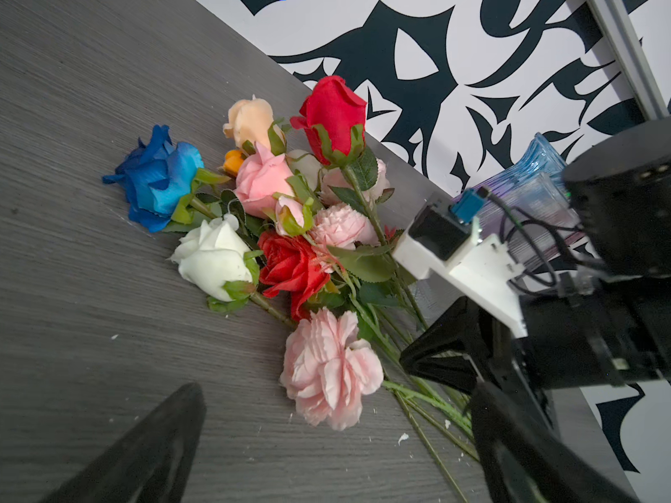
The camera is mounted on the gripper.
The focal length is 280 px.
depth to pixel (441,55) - 549 mm
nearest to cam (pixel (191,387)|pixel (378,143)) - Pixel (191,387)
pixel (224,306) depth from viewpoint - 218 mm
